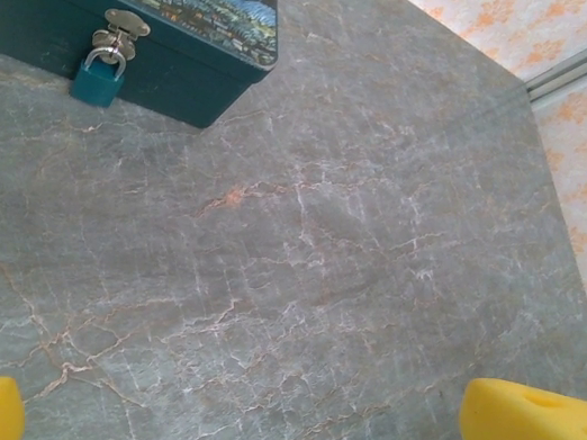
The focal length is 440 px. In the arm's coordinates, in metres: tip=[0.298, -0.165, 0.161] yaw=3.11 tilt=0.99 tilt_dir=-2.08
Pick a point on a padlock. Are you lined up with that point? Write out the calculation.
Padlock: at (97, 84)
Spot straight below the gripper: (61, 407)
Offset right in the picture ≈ -0.010 m (measured in the arm's xy plane; from this camera angle, the point appears right of the landing spot)
Offset up in the picture ≈ 0.171 m
Picture right, in the arm's axes = (cos(yaw), sin(yaw)) = (cos(3.11), sin(3.11)) = (-1.000, 0.032)
Picture up, in the arm's axes = (-sin(yaw), cos(yaw)) = (-0.032, -1.000)
Move = offset right × picture right + offset up × picture up = -0.010 × (-1.000, 0.032) + 0.171 × (-0.032, -1.000) = (0.005, -0.171) m
New position = tip + move = (0.298, -0.165) + (0.005, -0.171) = (0.303, -0.336) m
Length of the move = √(0.005² + (-0.171)²) = 0.171 m
Lined up (within 0.02 m)? 0.171 ≥ 0.02, so no
